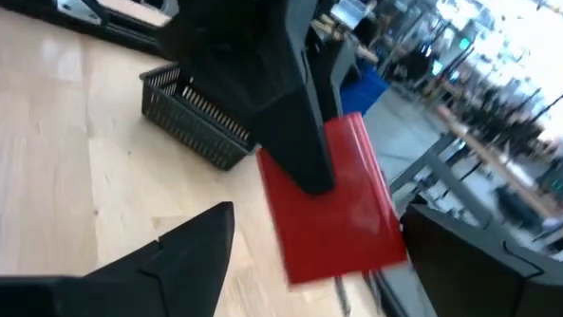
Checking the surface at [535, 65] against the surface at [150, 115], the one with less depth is the surface at [150, 115].
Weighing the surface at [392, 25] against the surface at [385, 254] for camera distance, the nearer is the surface at [385, 254].
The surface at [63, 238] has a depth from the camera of 23.3 centimeters.
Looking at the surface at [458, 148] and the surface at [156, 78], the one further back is the surface at [458, 148].
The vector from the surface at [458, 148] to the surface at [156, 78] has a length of 286.4 centimeters.
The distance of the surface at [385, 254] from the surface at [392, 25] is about 558.9 centimeters.
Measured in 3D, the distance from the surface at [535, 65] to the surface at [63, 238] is 465.8 centimeters.
